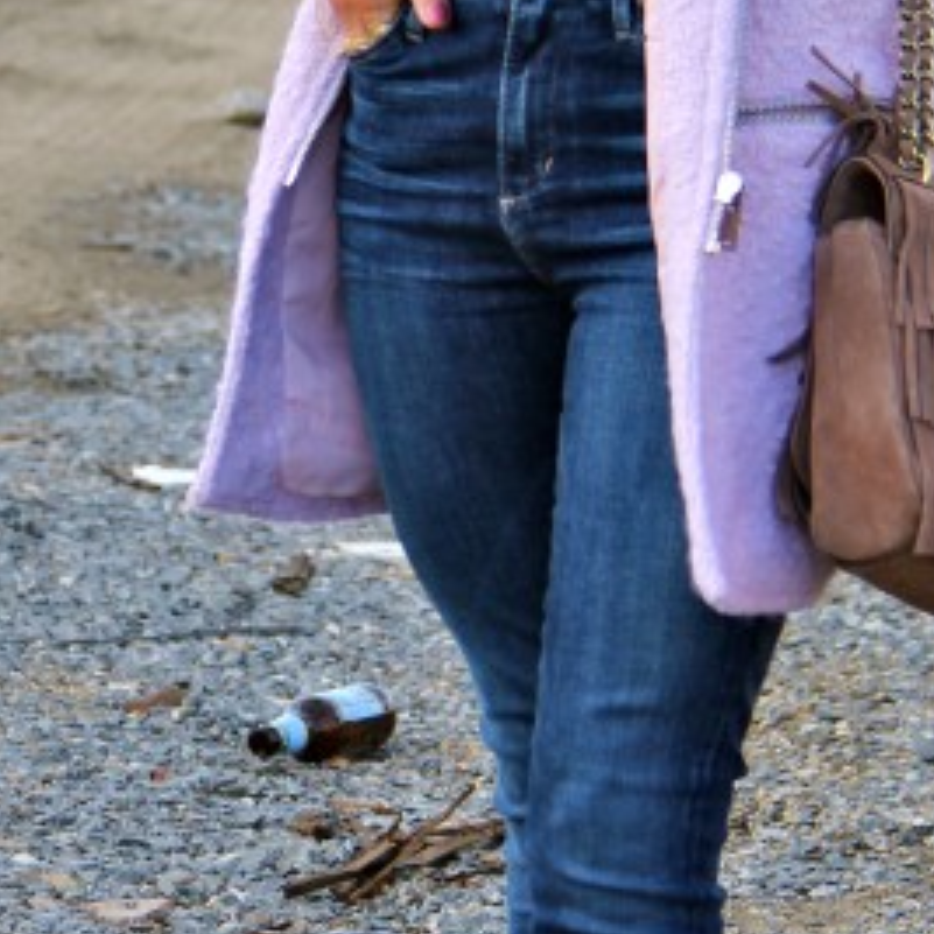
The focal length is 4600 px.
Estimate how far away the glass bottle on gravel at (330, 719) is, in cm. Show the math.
Edges: (247, 737), (395, 716)
Real size: about 18.8 cm
Size in pixels = sqrt((395 - 247)^2 + (737 - 716)^2) = 149 px
Depth = focal length * real size / size in pixels = 4600 * 18.8 / 149 = 580.4 cm
